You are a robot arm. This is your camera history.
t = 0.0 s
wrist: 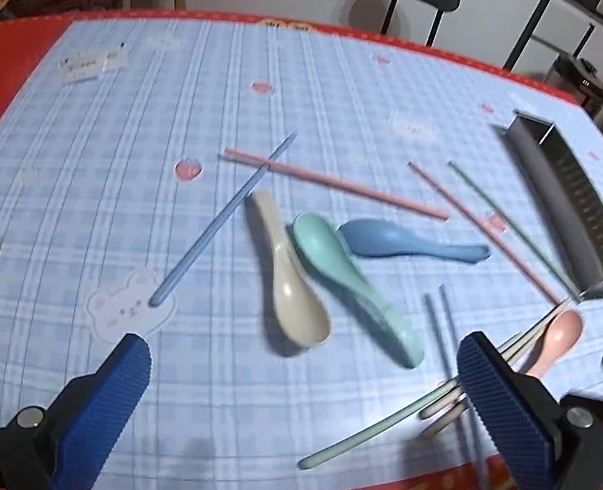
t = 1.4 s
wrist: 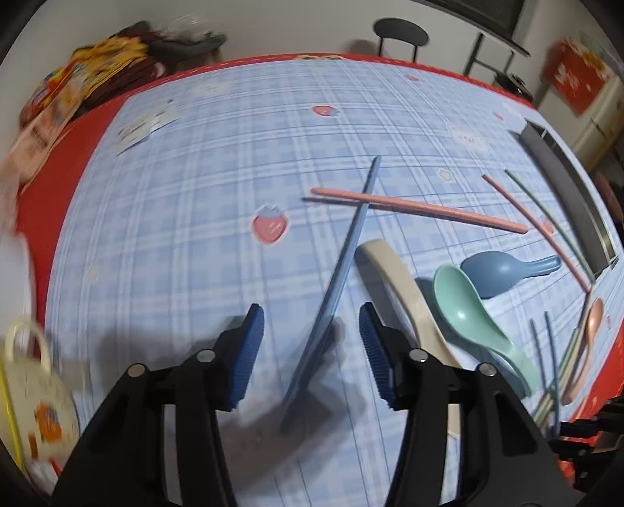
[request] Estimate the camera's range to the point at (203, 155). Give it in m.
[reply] approximately 0.200 m
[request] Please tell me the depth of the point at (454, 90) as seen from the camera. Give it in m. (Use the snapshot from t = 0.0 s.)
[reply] approximately 0.539 m
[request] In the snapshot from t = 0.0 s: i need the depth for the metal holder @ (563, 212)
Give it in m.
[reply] approximately 0.391 m
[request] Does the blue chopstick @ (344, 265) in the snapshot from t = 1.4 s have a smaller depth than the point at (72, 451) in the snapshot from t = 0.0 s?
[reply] no
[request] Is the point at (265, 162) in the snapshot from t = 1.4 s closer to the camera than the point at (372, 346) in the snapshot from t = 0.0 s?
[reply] yes
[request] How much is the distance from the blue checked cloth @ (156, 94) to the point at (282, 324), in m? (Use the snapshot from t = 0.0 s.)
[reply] approximately 0.300 m
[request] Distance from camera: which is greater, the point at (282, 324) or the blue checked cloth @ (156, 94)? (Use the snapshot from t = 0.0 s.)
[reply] the blue checked cloth @ (156, 94)
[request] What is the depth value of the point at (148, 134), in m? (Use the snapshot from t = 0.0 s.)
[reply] approximately 0.352 m
